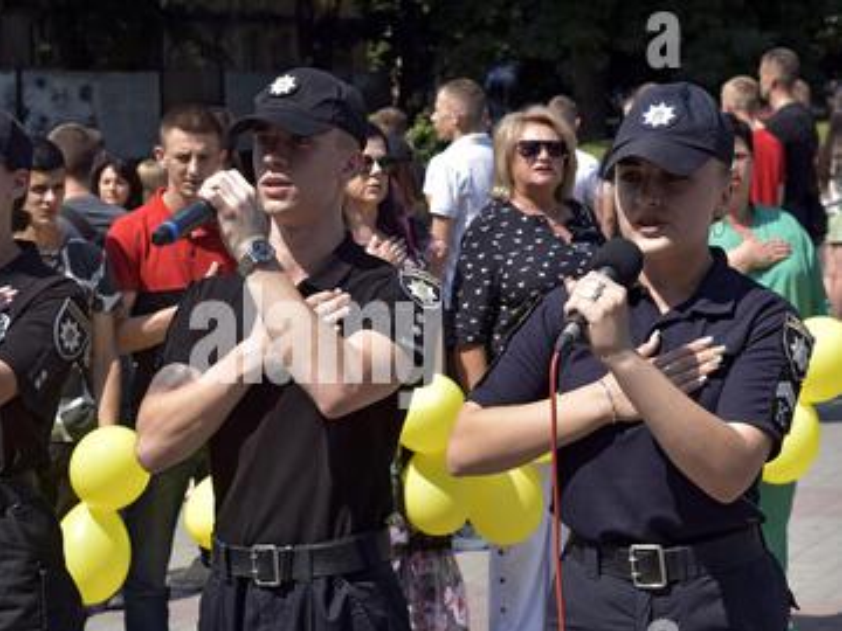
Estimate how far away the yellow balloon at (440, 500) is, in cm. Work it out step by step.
Opposite edges: (436, 455), (436, 536)
Real span ≈ 24.9 cm
Span in the image = 536 - 455 = 81 px
Focal length ≈ 2200 px
Distance from the camera = focal length · real span / span in the image = 2200 · 24.9 / 81 = 676.3 cm
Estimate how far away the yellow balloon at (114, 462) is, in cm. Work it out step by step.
Opposite edges: (109, 425), (109, 510)
Real span ≈ 25.2 cm
Span in the image = 510 - 425 = 85 px
Distance from the camera = focal length · real span / span in the image = 2200 · 25.2 / 85 = 652.2 cm
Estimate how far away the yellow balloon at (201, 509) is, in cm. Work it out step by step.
Opposite edges: (206, 477), (206, 549)
Real span ≈ 20.4 cm
Span in the image = 549 - 477 = 72 px
Distance from the camera = focal length · real span / span in the image = 2200 · 20.4 / 72 = 623.3 cm
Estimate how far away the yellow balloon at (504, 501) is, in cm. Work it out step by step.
Opposite edges: (504, 472), (504, 546)
Real span ≈ 23.1 cm
Span in the image = 546 - 472 = 74 px
Distance from the camera = focal length · real span / span in the image = 2200 · 23.1 / 74 = 686.8 cm
